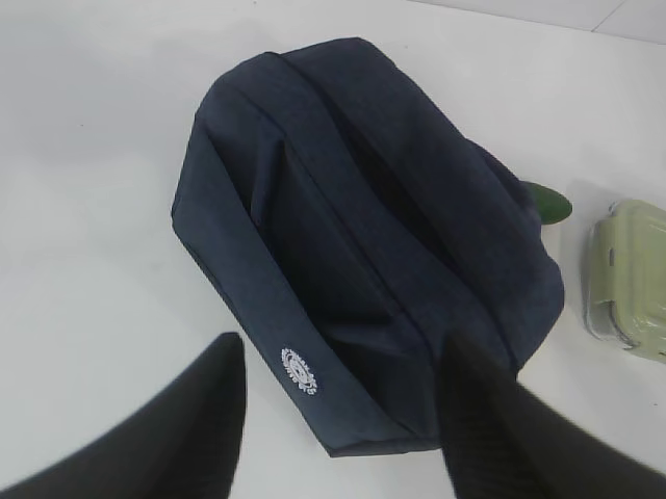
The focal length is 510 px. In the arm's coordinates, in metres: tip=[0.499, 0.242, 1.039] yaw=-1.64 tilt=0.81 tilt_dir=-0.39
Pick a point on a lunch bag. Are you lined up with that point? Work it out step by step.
Lunch bag: pixel (359, 224)
Where the gripper would land if lowered straight down: (213, 416)
Offset right in the image ≈ 0.035 m
Offset up in the image ≈ 0.074 m
Image right, in the arm's axes = (cos(yaw), sin(yaw)) = (cos(-1.64), sin(-1.64)) = (-0.069, -0.998)
Image up, in the arm's axes = (-sin(yaw), cos(yaw)) = (0.998, -0.069)
Move = offset right · image right + offset up · image up = 0.035 · (-0.069, -0.998) + 0.074 · (0.998, -0.069) = (0.071, -0.040) m
Goal = tip + move = (0.499, 0.242) + (0.071, -0.040) = (0.570, 0.202) m
Distance to move = √(0.071² + (-0.040)²) = 0.081 m
Lined up (within 0.02 m)? 0.081 ≥ 0.02, so no
